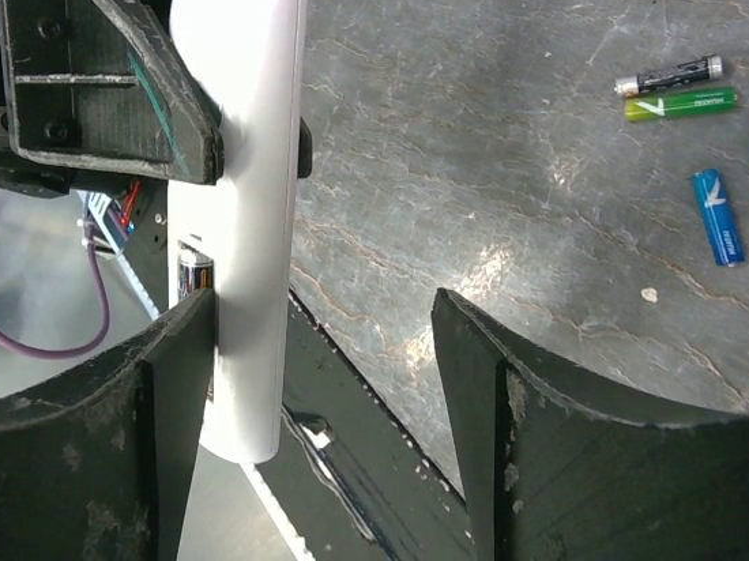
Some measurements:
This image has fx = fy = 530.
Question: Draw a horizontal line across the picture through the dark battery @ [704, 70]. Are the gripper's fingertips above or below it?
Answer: below

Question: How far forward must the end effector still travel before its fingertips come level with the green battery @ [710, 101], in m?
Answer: 0.111 m

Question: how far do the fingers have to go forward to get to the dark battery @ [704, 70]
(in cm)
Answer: 12.4 cm

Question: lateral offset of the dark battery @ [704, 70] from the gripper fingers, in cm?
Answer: 17.1 cm to the right

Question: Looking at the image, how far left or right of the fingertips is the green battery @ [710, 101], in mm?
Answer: 172 mm to the right

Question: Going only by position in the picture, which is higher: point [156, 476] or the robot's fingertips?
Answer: the robot's fingertips

